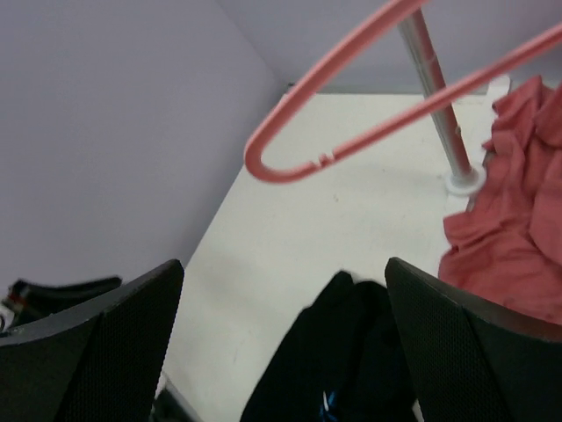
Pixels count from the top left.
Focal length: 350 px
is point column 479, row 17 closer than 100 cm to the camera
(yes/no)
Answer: yes
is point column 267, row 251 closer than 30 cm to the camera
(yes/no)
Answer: no
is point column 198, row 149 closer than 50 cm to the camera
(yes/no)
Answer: no
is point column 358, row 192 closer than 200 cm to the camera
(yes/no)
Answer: yes
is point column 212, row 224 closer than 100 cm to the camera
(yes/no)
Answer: yes
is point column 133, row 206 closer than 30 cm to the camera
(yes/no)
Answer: no
